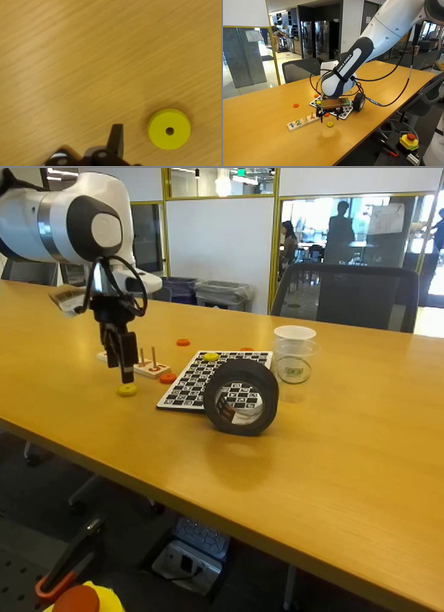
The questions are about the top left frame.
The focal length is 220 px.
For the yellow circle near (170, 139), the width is 36 millimetres.
